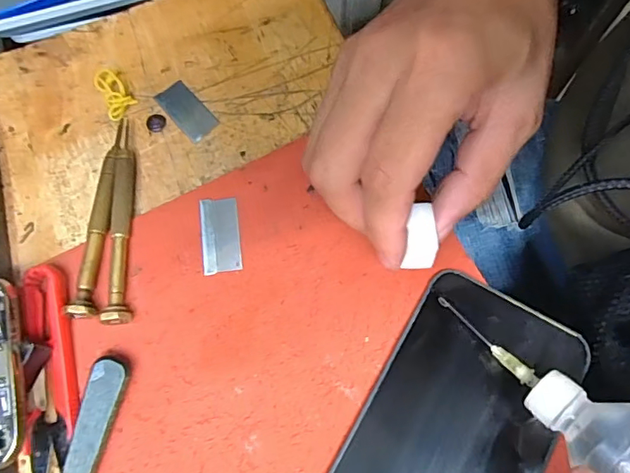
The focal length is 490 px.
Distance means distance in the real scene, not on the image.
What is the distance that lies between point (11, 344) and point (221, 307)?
8.7 centimetres

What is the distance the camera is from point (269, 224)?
0.805ft

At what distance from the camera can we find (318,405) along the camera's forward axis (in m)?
0.219

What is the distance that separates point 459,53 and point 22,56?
25.6cm

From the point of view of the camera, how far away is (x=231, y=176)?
25.5 cm

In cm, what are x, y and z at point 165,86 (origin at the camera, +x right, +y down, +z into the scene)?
(-8.6, -8.6, 27.8)

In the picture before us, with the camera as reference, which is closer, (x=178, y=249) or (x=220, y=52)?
(x=178, y=249)

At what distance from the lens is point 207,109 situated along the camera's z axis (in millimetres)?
273

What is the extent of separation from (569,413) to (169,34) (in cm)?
28.2

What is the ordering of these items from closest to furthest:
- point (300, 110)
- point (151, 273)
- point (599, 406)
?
point (599, 406) → point (151, 273) → point (300, 110)

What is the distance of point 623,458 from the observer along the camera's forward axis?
0.532 feet

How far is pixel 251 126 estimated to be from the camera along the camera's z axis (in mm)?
269

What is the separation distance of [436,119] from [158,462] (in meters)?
0.184

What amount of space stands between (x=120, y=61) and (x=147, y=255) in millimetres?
122

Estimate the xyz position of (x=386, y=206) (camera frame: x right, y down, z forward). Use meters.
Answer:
(0.027, -0.011, 0.181)

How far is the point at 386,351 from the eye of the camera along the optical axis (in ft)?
0.734

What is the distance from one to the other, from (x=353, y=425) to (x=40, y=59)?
269 millimetres

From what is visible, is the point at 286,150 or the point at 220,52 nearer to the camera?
the point at 286,150

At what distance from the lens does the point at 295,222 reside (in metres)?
0.245

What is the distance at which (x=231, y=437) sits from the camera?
215 millimetres

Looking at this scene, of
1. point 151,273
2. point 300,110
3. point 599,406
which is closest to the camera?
point 599,406

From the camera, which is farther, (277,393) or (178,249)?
(178,249)

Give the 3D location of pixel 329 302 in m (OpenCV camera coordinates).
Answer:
(0.007, 0.032, 0.232)
